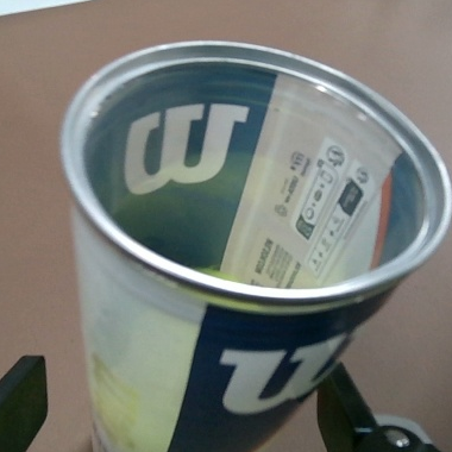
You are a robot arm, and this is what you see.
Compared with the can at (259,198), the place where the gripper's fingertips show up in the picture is lower.
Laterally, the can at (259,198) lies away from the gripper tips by 27 mm to the right.
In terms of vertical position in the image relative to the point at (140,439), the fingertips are further up.
